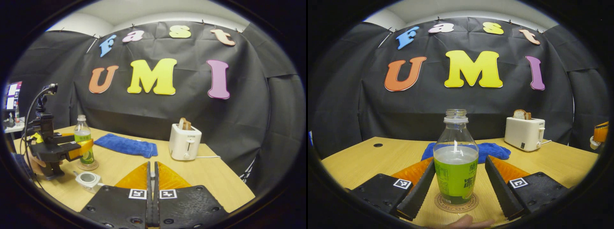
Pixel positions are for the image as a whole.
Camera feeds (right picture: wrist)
Work out how far point column 412, row 172 is from the camera's viewpoint. (Unit: cm) Round it. Reply in plain English.
That's 9 cm.
Quick one: depth of point column 521, row 144? (Unit: cm) Round it. Reply in plain English.
It's 36 cm away.
How far are point column 518, row 183 and point column 521, row 144 from each other? (Unit: cm) Round it. Reply in plain English.
38 cm or so.
Give the depth of point column 415, row 103 relative to the camera. (Unit: cm) Round it. Reply in plain English.
Around 48 cm.
Let me know the depth of point column 396, row 69. (Unit: cm) Round it. Reply in plain English.
Depth: 48 cm.
